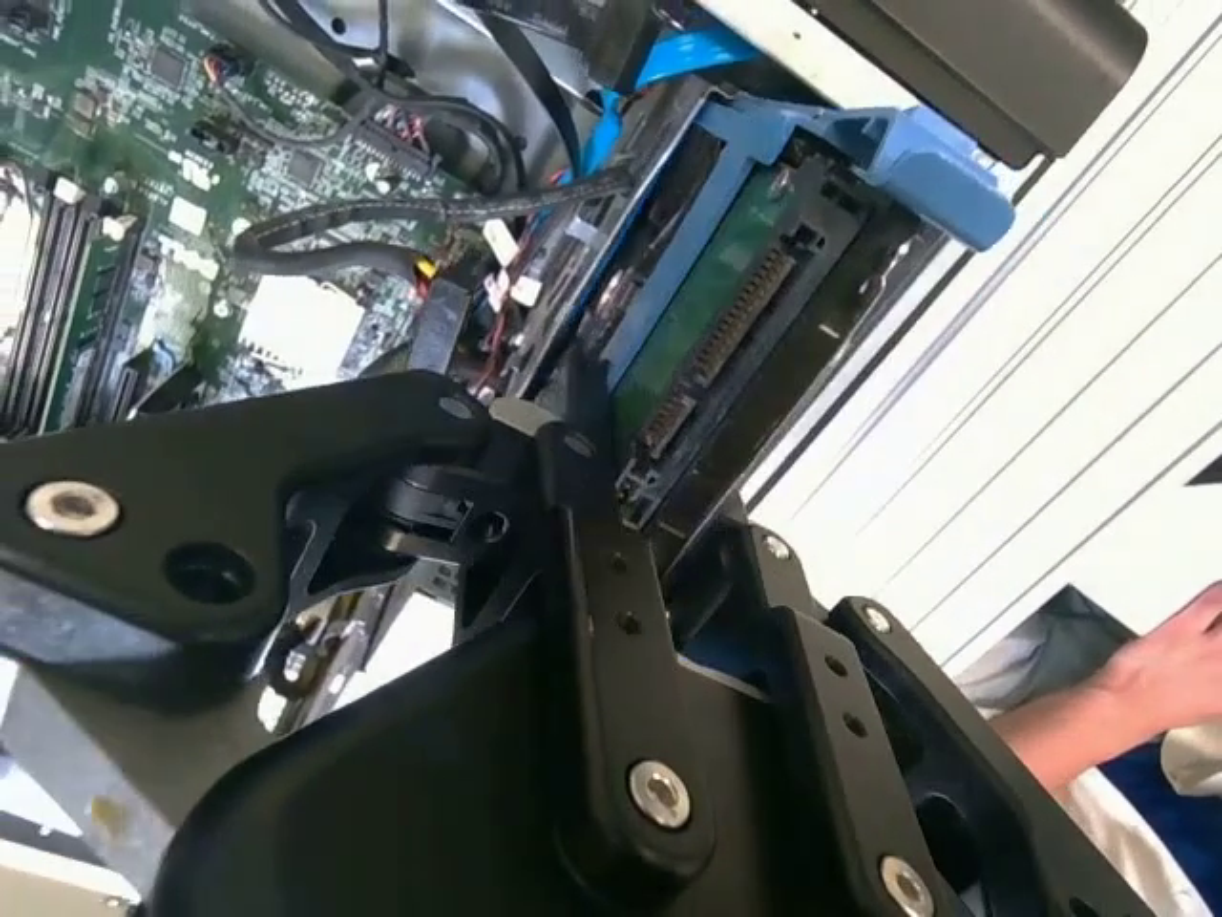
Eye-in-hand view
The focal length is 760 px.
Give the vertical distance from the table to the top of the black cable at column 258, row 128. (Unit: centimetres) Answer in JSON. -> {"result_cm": 2}
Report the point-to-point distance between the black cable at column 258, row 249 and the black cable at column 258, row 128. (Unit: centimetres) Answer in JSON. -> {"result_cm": 17}
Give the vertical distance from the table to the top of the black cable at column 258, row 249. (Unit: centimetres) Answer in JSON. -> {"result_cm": 19}
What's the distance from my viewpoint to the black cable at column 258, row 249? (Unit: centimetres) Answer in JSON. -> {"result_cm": 17}
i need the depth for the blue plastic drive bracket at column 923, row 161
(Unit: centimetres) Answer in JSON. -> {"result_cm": 10}
